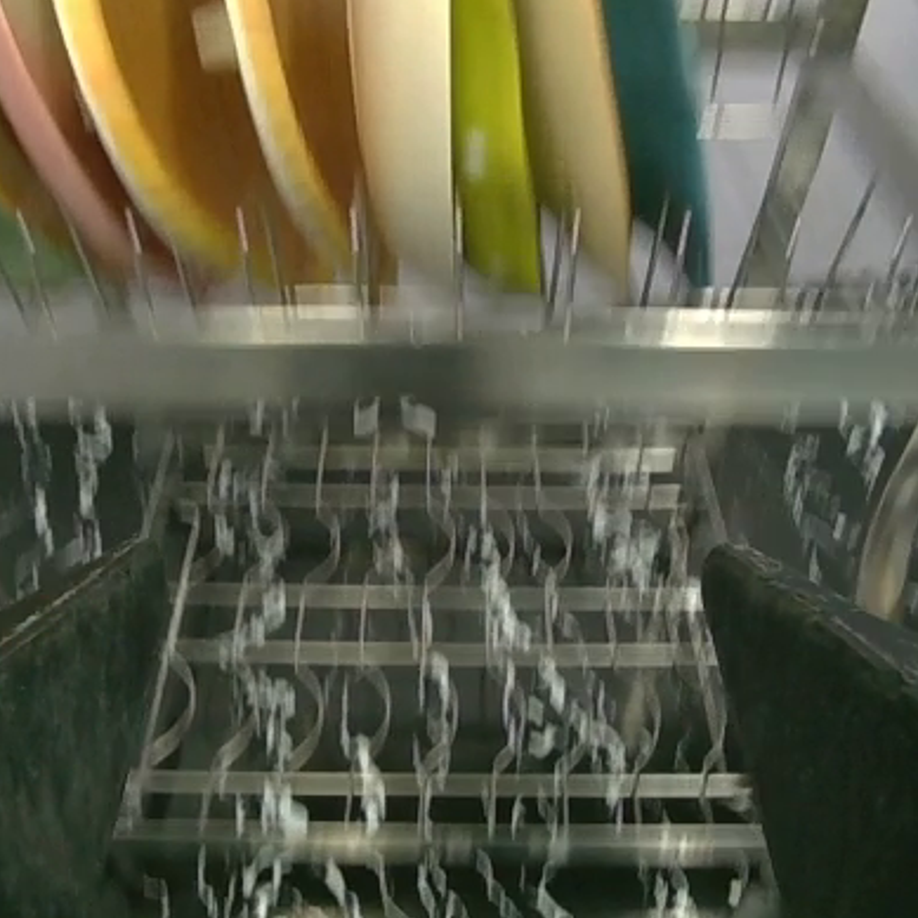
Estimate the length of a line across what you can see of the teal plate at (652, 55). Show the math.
Real size ≈ 2.2 cm
Edge pixels: (616, 86), (698, 74)
Size in pixels = √((698 − 616)² + (86 − 74)²) = 83 px
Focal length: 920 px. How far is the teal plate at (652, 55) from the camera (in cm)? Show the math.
Distance from the camera = focal length × real size ÷ size in pixels = 920 × 2.2 ÷ 83 = 24.4 cm
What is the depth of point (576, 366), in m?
0.26
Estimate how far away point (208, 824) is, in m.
0.52
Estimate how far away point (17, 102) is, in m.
0.22
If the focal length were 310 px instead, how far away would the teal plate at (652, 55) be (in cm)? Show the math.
Distance from the camera = focal length × real size ÷ size in pixels = 310 × 2.2 ÷ 83 = 8.2 cm
